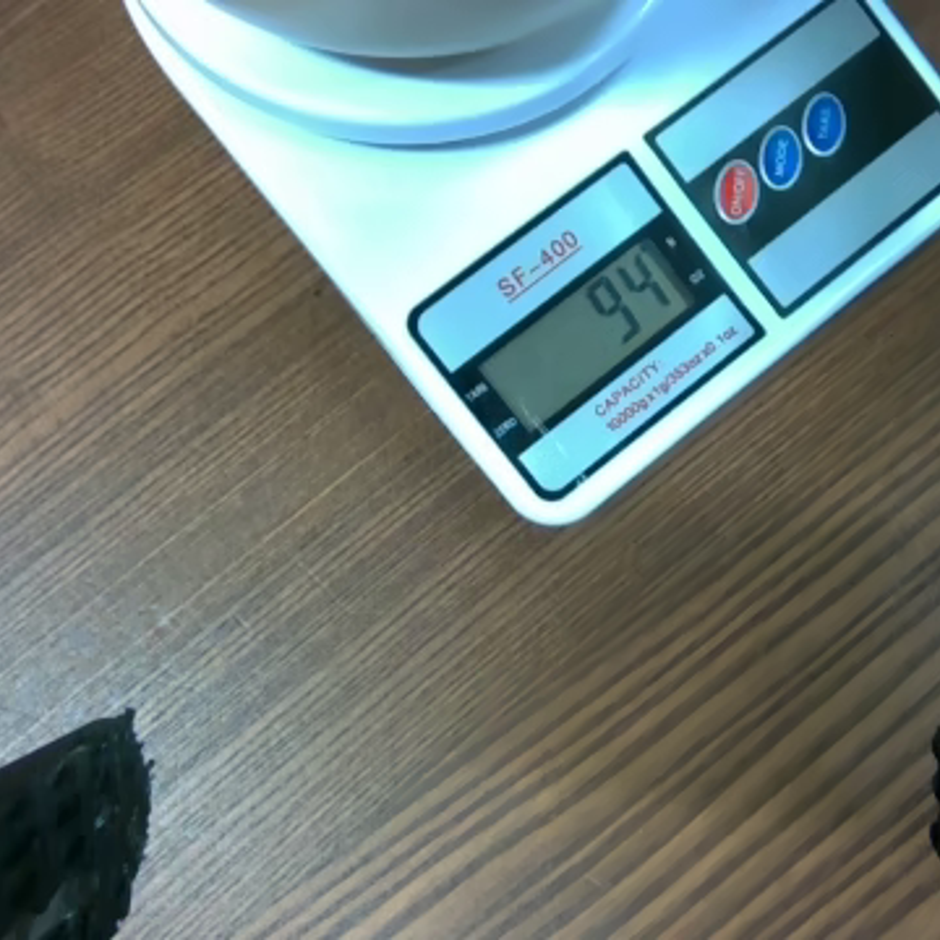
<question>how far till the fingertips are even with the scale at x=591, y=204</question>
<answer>Approx. 0.137 m.</answer>
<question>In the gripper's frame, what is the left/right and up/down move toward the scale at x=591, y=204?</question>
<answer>0.007 m right, then 0.041 m up.</answer>
